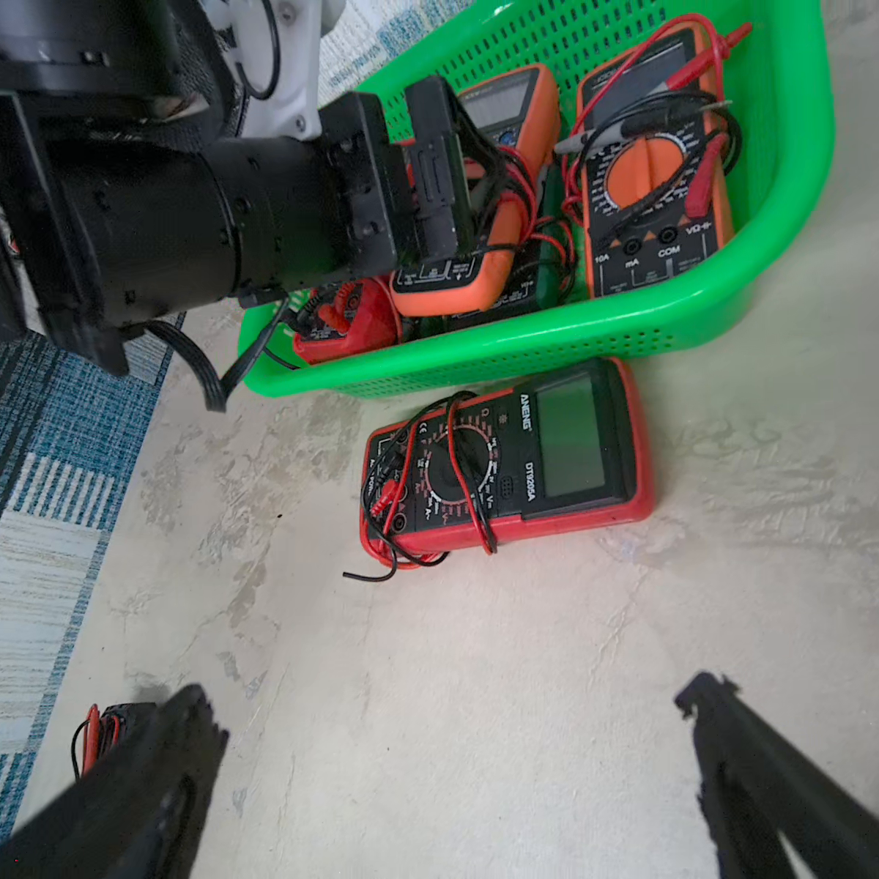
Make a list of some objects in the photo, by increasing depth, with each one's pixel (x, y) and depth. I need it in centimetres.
1. green plastic basket: [778, 80], 20.1 cm
2. red multimeter: [566, 450], 27.0 cm
3. orange multimeter: [625, 252], 28.5 cm
4. red multimeter: [338, 321], 32.8 cm

